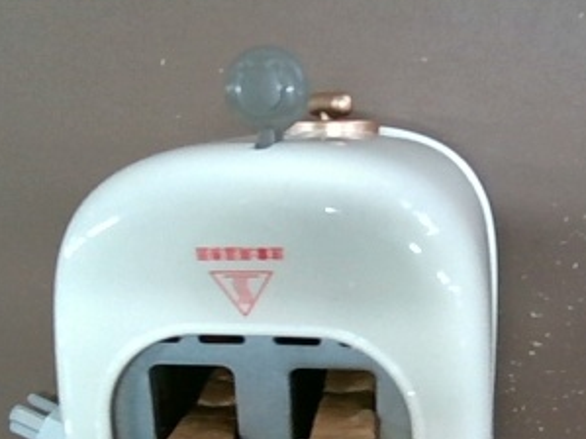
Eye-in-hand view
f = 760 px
Measured from the camera, the closer of pixel (257, 49) and pixel (95, 212) is pixel (95, 212).
In this image, the depth of pixel (87, 44) is roughly 39 centimeters.
Of pixel (44, 279) and pixel (377, 247), the shallower in depth is pixel (377, 247).
In this image, the depth of pixel (477, 118) is roughly 35 centimeters.
The camera depth at pixel (177, 296) is 22 centimeters.
Between pixel (477, 118) and pixel (95, 212), the distance is 19 centimeters.
The Euclidean distance from pixel (44, 279) to pixel (257, 49) measures 16 centimeters.
